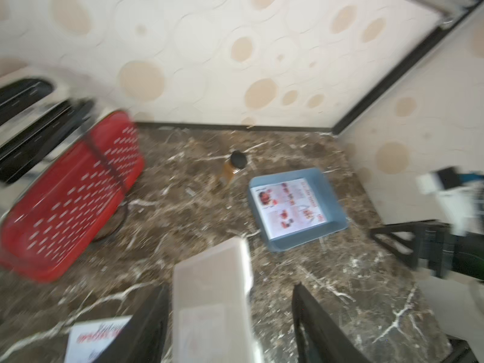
[request] When the red polka-dot toaster is the comparison point, does the small bottle sit farther from the camera or closer to it?
[A] closer [B] farther
[reply] B
[request] Which side is the small bottle on compared to the red polka-dot toaster in the image, right or left?
[A] left [B] right
[reply] B
